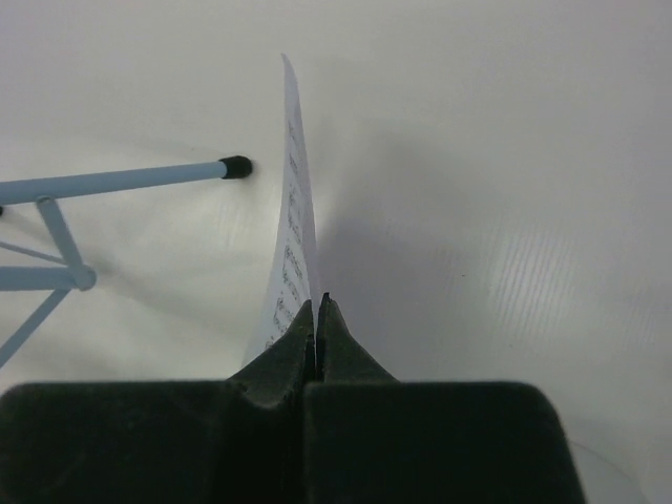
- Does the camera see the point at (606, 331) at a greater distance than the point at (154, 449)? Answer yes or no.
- Yes
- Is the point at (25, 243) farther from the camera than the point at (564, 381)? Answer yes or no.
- Yes
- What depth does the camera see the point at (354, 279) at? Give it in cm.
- About 33.1 centimetres
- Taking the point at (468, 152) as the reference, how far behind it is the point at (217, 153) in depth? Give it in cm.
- About 6.5 centimetres
